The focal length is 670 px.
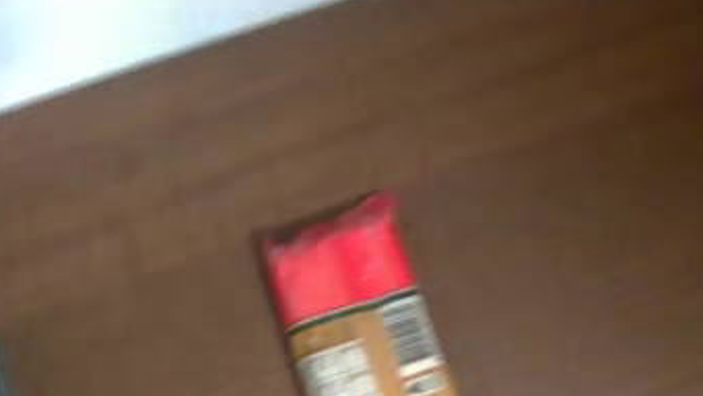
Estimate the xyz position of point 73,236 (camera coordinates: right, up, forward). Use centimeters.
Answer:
(-18.8, -2.6, 44.0)

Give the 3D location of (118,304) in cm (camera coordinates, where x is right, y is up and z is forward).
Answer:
(-15.3, -7.0, 42.7)

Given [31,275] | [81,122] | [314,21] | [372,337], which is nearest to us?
[372,337]

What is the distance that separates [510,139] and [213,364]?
25.3cm

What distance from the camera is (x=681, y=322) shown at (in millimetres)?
439

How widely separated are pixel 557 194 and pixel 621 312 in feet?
0.287

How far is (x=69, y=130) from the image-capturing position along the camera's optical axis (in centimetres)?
46.5

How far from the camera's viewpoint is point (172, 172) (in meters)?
0.458

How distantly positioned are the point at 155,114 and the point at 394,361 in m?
0.240

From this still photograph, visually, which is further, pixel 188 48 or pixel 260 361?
pixel 188 48

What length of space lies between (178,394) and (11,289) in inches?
5.26

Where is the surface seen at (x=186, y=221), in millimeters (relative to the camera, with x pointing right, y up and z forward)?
(-112, -16, 447)

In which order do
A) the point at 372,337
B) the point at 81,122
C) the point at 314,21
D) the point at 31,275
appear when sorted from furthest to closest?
1. the point at 314,21
2. the point at 81,122
3. the point at 31,275
4. the point at 372,337

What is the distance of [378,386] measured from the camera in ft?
1.267

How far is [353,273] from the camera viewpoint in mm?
409

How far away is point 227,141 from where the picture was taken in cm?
46.7

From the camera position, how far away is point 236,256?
1.445 feet

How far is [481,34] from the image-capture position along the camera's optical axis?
1.647 feet

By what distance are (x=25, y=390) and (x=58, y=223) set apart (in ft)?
0.367

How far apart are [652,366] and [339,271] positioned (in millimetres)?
209

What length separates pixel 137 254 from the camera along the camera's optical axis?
1.438 ft

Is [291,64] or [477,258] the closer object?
[477,258]

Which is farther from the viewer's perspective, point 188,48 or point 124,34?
point 188,48
